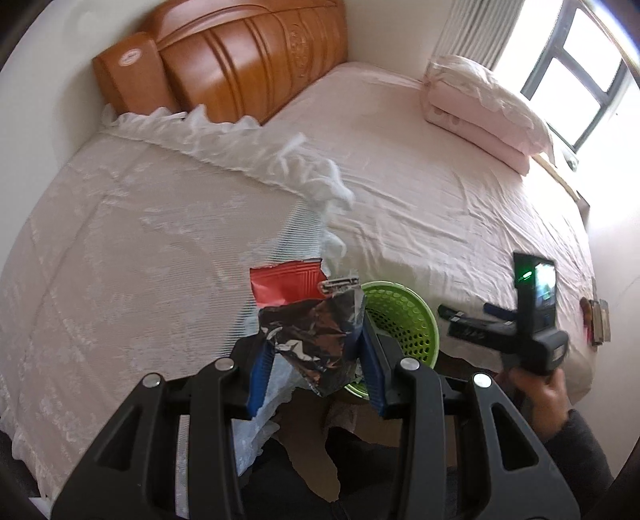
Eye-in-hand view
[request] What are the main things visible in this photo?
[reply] A bed with a headboard, folded bedding, a green basket, a red and silver wrapper, a black gripper, and a hand holding a black device are in view.
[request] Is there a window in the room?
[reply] Yes, at the upper right.
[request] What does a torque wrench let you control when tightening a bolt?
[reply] It lets you control how much turning force is applied to the bolt.
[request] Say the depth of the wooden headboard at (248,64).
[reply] The camera is 57.2 cm from the wooden headboard at (248,64).
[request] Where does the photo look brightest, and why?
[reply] Upper right, from daylight outside.
